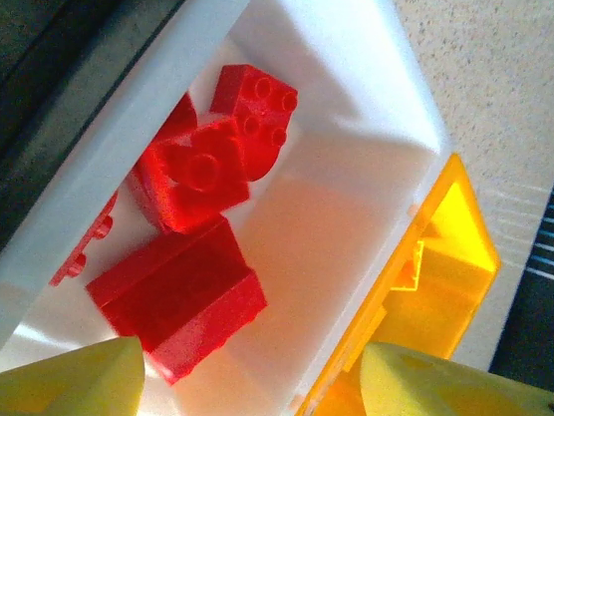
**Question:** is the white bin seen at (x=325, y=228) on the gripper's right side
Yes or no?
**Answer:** Yes

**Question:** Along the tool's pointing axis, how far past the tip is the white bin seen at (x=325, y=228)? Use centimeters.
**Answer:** 8.7 centimeters

